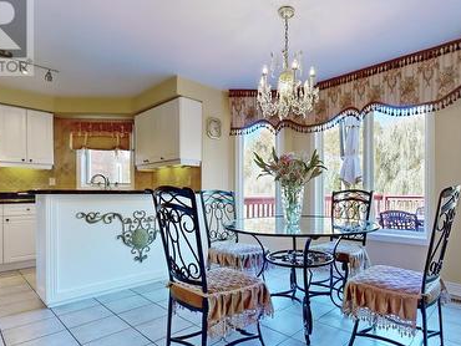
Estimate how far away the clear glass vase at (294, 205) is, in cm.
250.8
